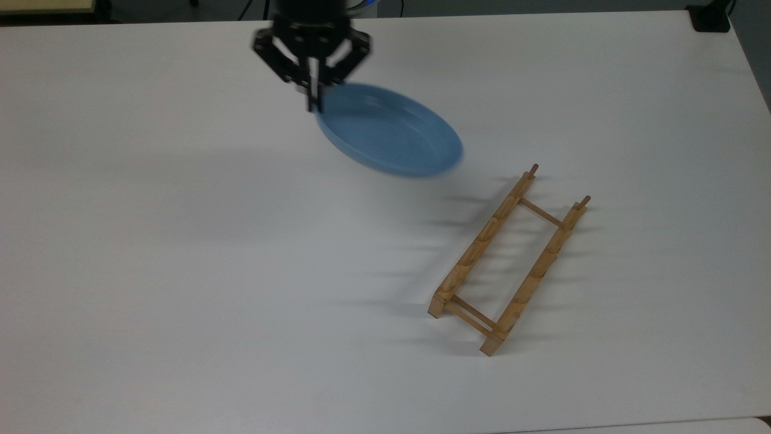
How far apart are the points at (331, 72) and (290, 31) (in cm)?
6.7
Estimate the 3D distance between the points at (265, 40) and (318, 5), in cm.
8.7
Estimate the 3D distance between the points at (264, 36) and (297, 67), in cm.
4.5
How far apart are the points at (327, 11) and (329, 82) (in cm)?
10.0
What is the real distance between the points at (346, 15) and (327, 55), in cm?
4.6
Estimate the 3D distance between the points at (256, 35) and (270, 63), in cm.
3.2
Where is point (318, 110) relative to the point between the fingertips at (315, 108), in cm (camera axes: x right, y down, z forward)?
0.6, 0.4, -1.1
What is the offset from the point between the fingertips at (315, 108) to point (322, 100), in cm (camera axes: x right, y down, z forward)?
1.1, -0.5, -1.7
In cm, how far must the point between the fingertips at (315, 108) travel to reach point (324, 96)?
2.6
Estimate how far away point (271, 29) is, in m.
0.553
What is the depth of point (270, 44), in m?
0.567
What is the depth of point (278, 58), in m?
0.579
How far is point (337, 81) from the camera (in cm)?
59.8
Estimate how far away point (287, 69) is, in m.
0.588
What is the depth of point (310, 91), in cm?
61.2
